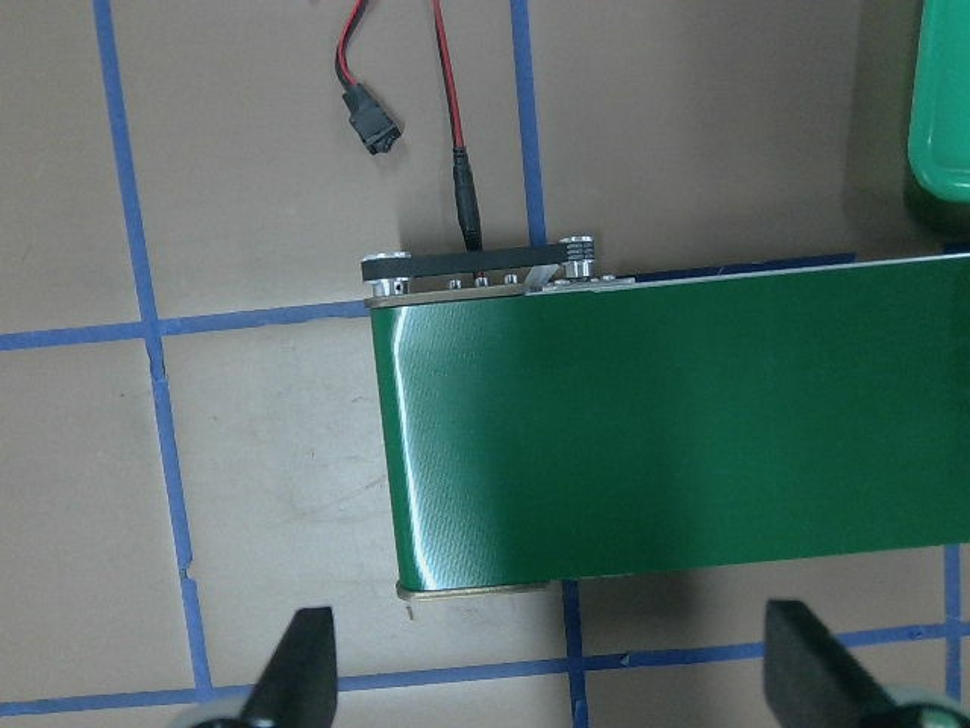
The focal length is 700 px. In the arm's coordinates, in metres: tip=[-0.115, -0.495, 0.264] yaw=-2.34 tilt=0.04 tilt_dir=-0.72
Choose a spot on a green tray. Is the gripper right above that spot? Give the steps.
Green tray: pixel (941, 94)
Spot straight below the gripper: (517, 448)
Offset right in the picture ≈ 0.249 m
Offset up in the picture ≈ 0.190 m
Picture right, in the arm's axes = (cos(yaw), sin(yaw)) = (cos(-2.34), sin(-2.34)) = (-0.696, -0.718)
Picture up, in the arm's axes = (-sin(yaw), cos(yaw)) = (0.718, -0.696)
Move = offset right × picture right + offset up × picture up = 0.249 × (-0.696, -0.718) + 0.190 × (0.718, -0.696) = (-0.037, -0.311) m
Goal = tip + move = (-0.115, -0.495) + (-0.037, -0.311) = (-0.152, -0.806) m
Length of the move = √((-0.037)² + (-0.311)²) = 0.313 m
Lined up (within 0.02 m)? 0.313 ≥ 0.02, so no
